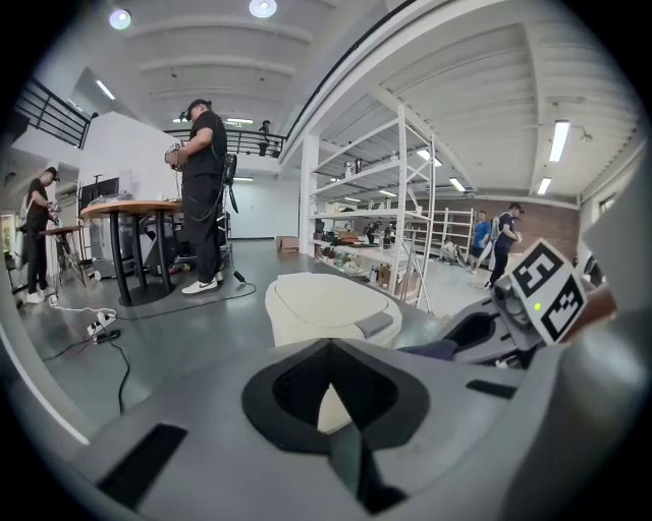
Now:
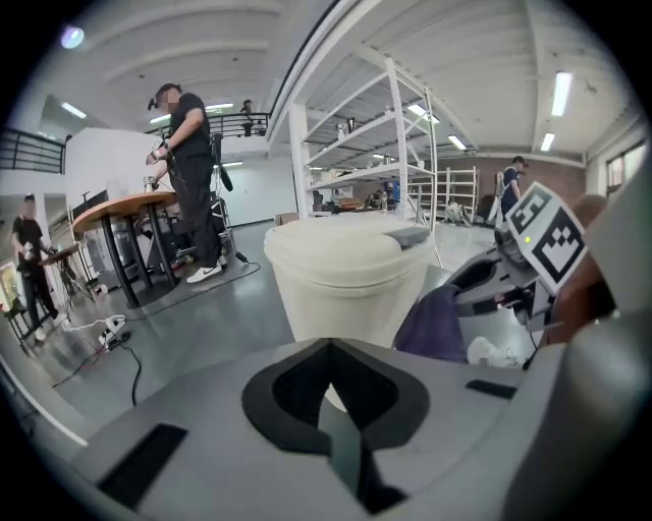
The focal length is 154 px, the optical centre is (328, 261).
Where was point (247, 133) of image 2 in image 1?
[261, 153]
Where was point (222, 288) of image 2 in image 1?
[216, 305]
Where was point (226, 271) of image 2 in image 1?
[222, 287]
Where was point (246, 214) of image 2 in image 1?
[248, 228]
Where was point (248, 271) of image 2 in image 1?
[243, 292]
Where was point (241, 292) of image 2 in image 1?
[235, 312]
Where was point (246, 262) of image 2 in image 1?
[242, 281]
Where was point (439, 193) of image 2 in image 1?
[436, 233]
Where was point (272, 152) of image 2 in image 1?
[282, 175]
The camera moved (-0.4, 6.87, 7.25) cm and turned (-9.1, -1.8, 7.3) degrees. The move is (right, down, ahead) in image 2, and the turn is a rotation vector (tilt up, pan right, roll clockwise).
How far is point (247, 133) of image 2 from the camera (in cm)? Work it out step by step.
Match in image 1: (261, 153)
Lens distortion: too large to triangulate
Estimated depth ~ 377.8 cm
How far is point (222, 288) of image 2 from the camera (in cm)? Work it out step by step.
Match in image 1: (216, 305)
Lens distortion: too large to triangulate
Estimated depth ~ 92.2 cm
